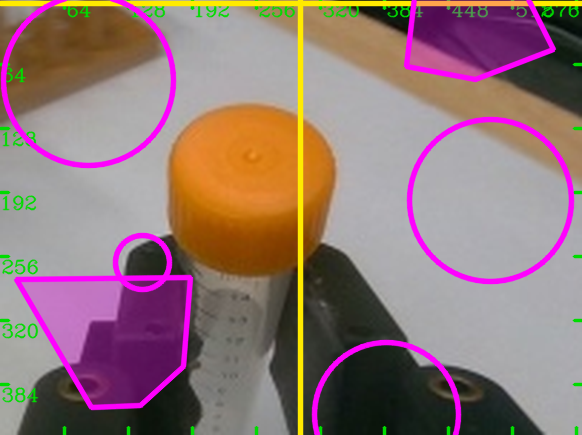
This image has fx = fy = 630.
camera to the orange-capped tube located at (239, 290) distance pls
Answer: 7.1 centimetres.
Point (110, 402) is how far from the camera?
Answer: 6.4 centimetres.
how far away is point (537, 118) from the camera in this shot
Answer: 44.2 centimetres.
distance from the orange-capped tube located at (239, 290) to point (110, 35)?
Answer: 34.4 centimetres.
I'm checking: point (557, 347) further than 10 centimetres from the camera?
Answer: Yes.
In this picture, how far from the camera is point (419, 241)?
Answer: 31.0 centimetres.
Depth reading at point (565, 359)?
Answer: 27.4 centimetres.
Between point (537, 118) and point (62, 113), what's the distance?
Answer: 30.1 centimetres.
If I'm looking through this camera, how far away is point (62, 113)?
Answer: 34.0 centimetres.
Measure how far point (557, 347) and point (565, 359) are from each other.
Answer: 0.6 centimetres.
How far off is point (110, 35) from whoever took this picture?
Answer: 37.6 centimetres.
